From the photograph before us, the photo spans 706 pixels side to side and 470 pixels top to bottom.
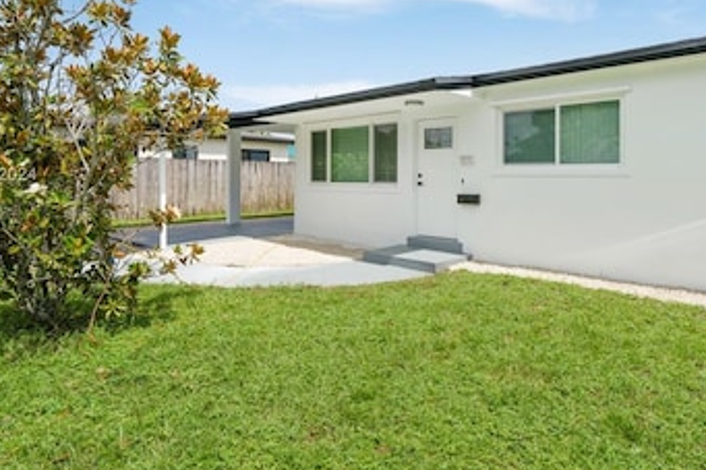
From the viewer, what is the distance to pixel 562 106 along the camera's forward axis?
8.23 metres

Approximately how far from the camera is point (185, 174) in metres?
19.4

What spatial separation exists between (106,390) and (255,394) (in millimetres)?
1231

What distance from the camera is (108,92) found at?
5.64 meters

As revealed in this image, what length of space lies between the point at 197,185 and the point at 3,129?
568 inches

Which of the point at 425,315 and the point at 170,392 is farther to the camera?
the point at 425,315

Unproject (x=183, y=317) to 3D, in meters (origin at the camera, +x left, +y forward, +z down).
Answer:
(1.81, 6.50, 0.88)

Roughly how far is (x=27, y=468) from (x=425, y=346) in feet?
9.94

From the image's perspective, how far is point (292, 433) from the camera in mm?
3945

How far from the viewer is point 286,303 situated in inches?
275

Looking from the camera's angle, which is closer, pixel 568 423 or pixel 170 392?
pixel 568 423

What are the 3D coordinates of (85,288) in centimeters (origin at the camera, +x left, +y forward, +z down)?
(261, 600, 49)

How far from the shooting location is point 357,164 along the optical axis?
1231 centimetres

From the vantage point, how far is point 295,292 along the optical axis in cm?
757

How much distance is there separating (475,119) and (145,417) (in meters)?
7.29

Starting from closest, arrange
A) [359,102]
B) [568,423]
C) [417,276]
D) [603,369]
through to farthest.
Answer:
[568,423] → [603,369] → [417,276] → [359,102]

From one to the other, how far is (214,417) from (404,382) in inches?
56.8

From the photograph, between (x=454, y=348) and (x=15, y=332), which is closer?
(x=454, y=348)

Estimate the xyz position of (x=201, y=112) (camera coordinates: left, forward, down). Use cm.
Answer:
(153, 585, -132)

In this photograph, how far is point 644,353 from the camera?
4.63 metres

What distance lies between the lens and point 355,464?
3.54 meters

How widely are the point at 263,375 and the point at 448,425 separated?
1.72m

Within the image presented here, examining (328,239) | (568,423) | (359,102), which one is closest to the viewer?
(568,423)
